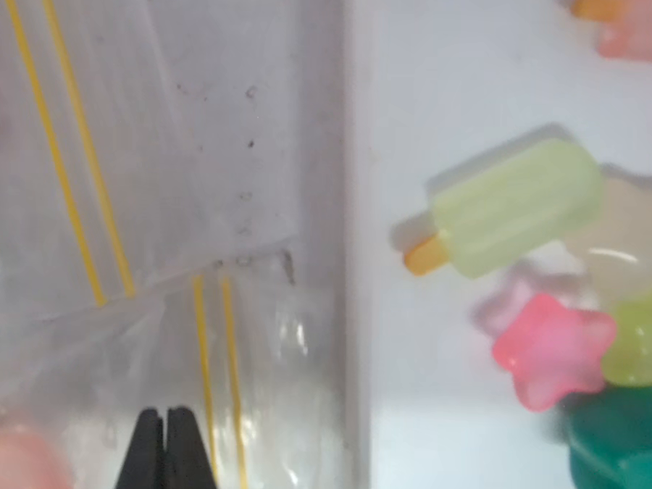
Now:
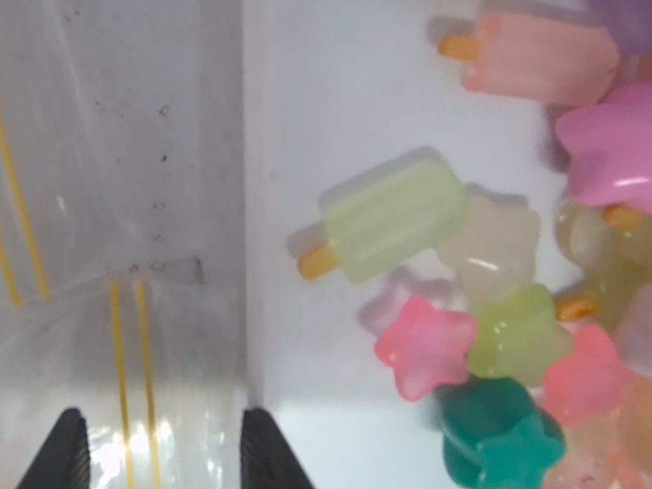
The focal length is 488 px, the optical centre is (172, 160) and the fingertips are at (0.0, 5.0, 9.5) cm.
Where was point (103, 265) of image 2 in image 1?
[187, 260]
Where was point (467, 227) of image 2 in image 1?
[602, 214]
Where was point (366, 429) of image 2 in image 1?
[478, 438]
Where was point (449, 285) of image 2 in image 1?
[577, 280]
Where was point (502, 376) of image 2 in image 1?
[645, 384]
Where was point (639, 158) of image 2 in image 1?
out of view
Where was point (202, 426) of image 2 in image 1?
[288, 433]
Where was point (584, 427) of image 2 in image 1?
out of view
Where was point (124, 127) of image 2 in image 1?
[208, 111]
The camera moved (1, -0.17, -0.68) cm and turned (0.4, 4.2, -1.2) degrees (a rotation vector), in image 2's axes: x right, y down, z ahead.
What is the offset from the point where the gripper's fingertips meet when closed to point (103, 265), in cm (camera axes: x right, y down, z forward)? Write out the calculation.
Same point in image 1: (187, 260)
Lens distortion: small
Without the rotation = (187, 260) rotated by (-0.4, -4.2, 1.2) degrees = (149, 264)
Disparity in x = 149 - 103 = 46 px
Pixels from centre = 149 - 172 = -23 px
Depth = (focal length × move right - pixels from centre × move ahead) / disparity = (488 × 1 - (-23) × (-0.68)) / 46 = (488 - 15.64) / 46 = 472.36 / 46 = 10.3 cm
Right of the camera = (x - centre x) × depth / focal length = (103 - 172) × 10.3 / 488 = -1.5 cm
Down from the camera = (y - centre y) × depth / focal length = (265 - 160) × 10.3 / 488 = 2.2 cm
From the fingertips = (right, down, depth) - fingertips = (-1.5, 2.2, 10.3) - (0.0, 5.0, 9.5) = (-1.5, -2.8, 0.8) cm
Would closing now pinch that exact spot? no
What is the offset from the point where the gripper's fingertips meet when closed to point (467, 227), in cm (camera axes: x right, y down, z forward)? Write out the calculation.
Same point in image 1: (602, 214)
Lens distortion: small
Without the rotation = (602, 214) rotated by (-0.4, -4.2, 1.2) degrees = (541, 222)
Disparity in x = 541 - 467 = 74 px
Pixels from centre = 541 - 172 = 369 px
Depth = (focal length × move right - pixels from centre × move ahead) / disparity = (488 × 1 - 369 × (-0.68)) / 74 = (488 - (-250.92)) / 74 = 738.92 / 74 = 10.0 cm
Right of the camera = (x - centre x) × depth / focal length = (467 - 172) × 10.0 / 488 = 6.0 cm
Down from the camera = (y - centre y) × depth / focal length = (227 - 160) × 10.0 / 488 = 1.4 cm
From the fingertips = (right, down, depth) - fingertips = (6.0, 1.4, 10.0) - (0.0, 5.0, 9.5) = (6.0, -3.6, 0.5) cm
Would closing now pinch that exact spot? no
